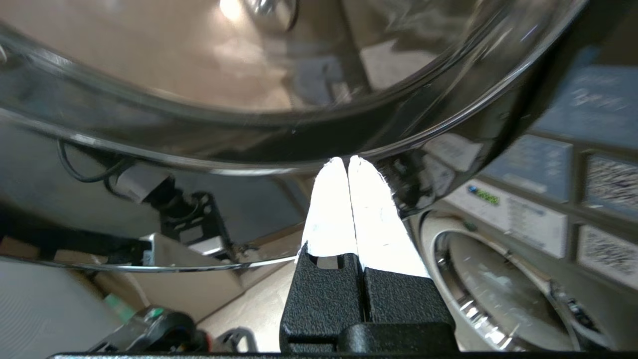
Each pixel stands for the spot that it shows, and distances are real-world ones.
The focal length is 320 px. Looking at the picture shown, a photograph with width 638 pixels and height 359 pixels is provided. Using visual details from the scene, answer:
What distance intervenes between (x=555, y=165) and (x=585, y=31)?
7.08 inches

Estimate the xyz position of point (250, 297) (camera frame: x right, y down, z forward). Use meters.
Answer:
(-0.392, 0.661, 1.830)

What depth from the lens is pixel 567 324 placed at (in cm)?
61.0

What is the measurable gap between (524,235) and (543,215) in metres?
0.076

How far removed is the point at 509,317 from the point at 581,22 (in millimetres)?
706

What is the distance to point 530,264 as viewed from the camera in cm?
59.7

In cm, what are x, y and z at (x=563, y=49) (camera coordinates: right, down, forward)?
(25.9, -13.9, 34.1)

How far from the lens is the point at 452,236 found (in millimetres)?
794

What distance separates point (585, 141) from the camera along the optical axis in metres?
0.380

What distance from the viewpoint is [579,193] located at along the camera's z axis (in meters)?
0.426

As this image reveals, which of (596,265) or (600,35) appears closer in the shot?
(600,35)

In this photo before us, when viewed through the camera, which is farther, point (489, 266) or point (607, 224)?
point (489, 266)

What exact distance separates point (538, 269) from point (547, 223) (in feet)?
0.424

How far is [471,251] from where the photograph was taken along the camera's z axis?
0.760 meters

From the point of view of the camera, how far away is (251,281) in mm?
1906

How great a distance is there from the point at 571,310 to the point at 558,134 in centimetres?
37.8

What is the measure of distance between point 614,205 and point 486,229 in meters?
0.259

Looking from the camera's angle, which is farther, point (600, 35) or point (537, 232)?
point (537, 232)

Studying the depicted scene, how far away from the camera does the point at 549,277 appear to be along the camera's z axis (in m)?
0.574

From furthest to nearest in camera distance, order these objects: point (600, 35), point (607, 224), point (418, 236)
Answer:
1. point (418, 236)
2. point (607, 224)
3. point (600, 35)

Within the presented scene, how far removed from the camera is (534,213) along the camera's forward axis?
1.682ft

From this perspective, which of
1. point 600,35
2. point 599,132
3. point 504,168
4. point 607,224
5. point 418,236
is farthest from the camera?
point 418,236

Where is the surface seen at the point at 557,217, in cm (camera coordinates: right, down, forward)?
(35.3, 5.5, 47.8)
